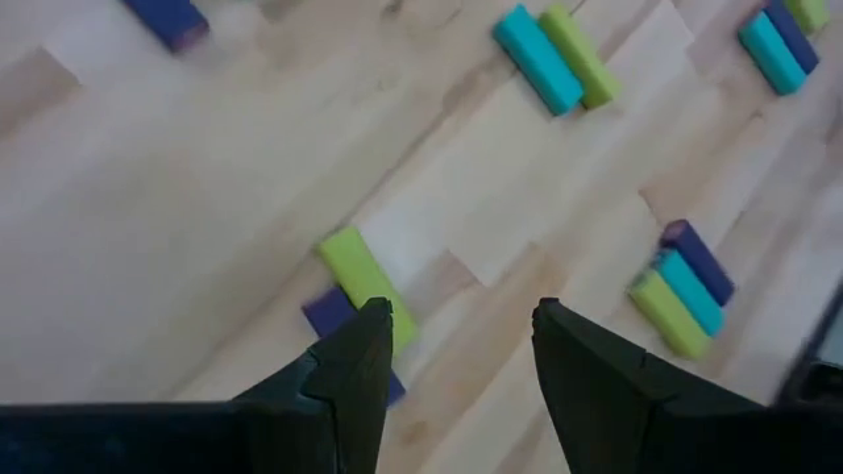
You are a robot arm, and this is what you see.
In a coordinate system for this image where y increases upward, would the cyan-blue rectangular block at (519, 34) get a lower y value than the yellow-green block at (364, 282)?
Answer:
No
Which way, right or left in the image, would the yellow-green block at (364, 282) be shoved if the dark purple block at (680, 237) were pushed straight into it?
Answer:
Left
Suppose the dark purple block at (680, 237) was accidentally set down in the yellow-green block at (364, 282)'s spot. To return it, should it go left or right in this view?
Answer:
Right
